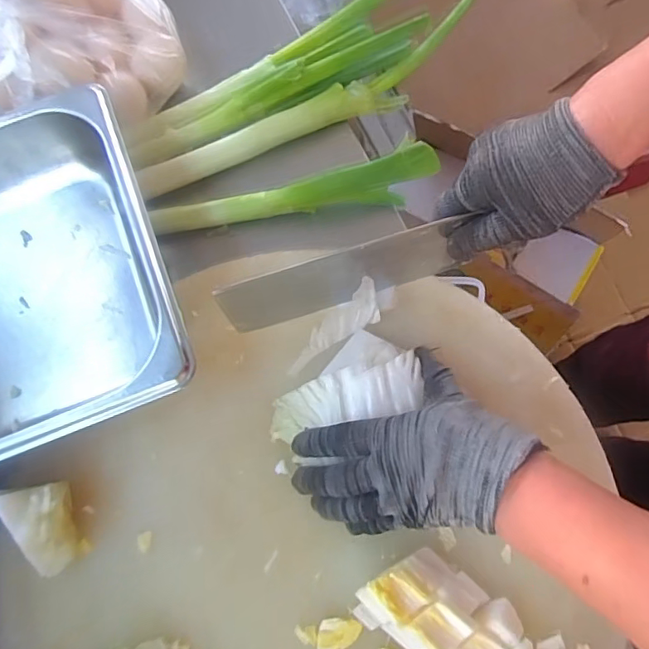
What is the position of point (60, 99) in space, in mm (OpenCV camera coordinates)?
(-207, -177, 429)

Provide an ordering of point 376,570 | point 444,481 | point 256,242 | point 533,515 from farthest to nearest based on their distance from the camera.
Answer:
point 256,242 > point 376,570 > point 444,481 > point 533,515

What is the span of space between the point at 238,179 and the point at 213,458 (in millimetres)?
257

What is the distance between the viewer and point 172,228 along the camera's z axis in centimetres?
47.3

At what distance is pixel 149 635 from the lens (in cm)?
38.1

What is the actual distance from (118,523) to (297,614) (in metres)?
0.152

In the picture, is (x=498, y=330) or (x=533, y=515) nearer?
(x=533, y=515)

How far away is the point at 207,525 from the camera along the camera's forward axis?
1.314 feet

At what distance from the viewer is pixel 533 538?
11.71 inches

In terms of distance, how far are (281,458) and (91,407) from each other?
0.463ft

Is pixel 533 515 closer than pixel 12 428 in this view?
Yes

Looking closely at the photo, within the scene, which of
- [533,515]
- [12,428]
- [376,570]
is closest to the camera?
[533,515]

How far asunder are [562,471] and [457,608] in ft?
0.408

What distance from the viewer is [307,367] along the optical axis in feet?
1.392

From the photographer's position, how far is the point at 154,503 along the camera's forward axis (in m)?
0.407

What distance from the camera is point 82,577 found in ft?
1.301

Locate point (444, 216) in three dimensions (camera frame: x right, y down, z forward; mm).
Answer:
(80, -72, 353)

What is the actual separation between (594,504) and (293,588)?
220 mm

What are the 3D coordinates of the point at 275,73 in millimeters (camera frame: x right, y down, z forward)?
(-43, -223, 478)

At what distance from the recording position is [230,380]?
42.7 centimetres

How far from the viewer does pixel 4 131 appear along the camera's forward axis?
1.425 ft

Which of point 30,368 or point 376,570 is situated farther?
point 30,368

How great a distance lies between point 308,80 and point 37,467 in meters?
0.398
